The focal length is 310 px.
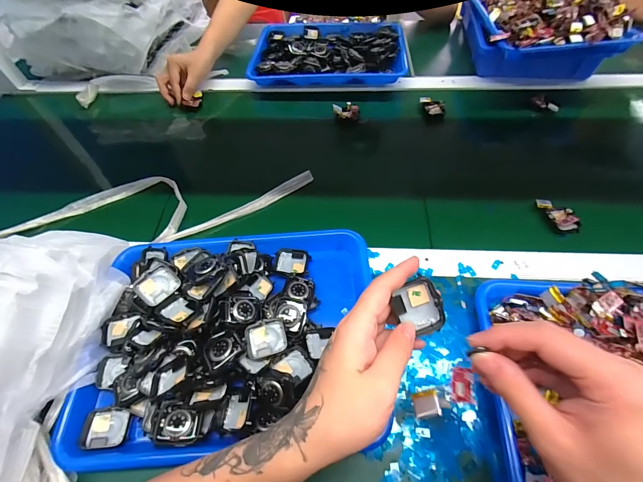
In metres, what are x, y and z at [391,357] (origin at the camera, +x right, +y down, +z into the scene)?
(0.049, 0.081, 0.219)

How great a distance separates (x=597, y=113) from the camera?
41.43 inches

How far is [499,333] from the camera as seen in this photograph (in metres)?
0.201

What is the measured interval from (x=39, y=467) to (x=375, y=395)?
33.4cm

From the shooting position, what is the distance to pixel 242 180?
2.560 m

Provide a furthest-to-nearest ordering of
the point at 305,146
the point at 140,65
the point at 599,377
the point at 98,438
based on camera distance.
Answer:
the point at 305,146 > the point at 140,65 > the point at 98,438 > the point at 599,377

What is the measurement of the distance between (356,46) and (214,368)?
672mm

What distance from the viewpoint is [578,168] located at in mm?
1153

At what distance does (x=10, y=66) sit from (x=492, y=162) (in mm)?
1479

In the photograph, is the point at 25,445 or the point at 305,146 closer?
the point at 25,445

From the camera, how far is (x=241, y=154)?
2.489m

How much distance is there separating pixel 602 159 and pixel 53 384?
5.042ft

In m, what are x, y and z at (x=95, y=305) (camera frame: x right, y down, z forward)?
(-0.258, 0.074, 0.358)

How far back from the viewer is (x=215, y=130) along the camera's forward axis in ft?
7.613

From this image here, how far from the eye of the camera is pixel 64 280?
0.312m

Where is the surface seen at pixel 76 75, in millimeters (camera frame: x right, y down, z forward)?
(-556, -376, 712)

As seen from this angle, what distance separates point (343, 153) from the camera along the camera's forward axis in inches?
46.89

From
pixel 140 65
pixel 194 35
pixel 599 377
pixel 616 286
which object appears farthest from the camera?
pixel 194 35

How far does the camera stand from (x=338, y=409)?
19.8 cm

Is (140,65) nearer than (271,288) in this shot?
No

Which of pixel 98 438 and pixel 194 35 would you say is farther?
pixel 194 35

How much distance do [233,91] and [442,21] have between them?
1.890ft

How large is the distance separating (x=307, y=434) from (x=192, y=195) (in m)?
2.382
